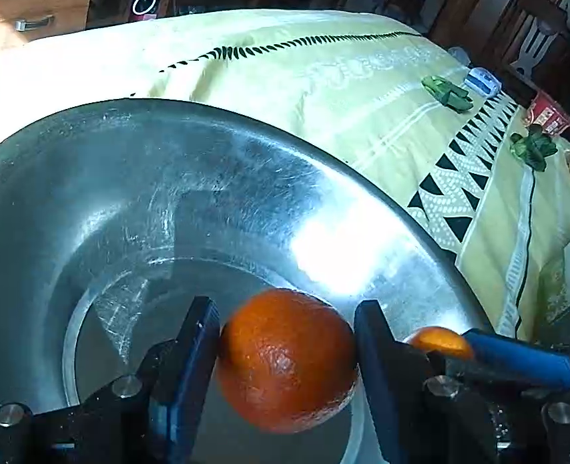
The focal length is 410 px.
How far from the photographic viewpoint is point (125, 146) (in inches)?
8.20

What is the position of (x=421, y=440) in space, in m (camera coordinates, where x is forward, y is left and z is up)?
(0.065, -0.024, -0.038)

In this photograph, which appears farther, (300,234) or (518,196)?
(518,196)

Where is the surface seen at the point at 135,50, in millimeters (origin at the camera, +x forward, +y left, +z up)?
(420, 174, 207)

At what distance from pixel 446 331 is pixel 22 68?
421mm

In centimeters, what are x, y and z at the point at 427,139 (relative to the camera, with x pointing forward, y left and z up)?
(56.6, -20.9, 13.4)

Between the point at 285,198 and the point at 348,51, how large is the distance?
0.55 m

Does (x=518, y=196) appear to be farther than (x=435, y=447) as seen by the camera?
Yes

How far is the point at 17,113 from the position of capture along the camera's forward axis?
0.937ft

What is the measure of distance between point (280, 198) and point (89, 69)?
257 mm

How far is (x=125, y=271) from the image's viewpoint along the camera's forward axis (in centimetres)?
22.6

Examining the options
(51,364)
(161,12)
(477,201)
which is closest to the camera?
(51,364)

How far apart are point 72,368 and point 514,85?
2.09 m

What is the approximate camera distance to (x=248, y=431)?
20.2 centimetres

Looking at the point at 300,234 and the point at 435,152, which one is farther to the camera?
the point at 435,152

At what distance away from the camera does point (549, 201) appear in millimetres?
641

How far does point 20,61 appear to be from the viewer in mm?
332

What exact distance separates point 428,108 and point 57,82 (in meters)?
0.57

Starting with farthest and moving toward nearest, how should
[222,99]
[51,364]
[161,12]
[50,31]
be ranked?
[161,12] > [50,31] > [222,99] > [51,364]

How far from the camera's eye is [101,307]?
8.10 inches

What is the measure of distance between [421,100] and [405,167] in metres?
0.26

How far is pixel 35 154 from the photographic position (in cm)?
15.3

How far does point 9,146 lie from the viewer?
14.4 centimetres
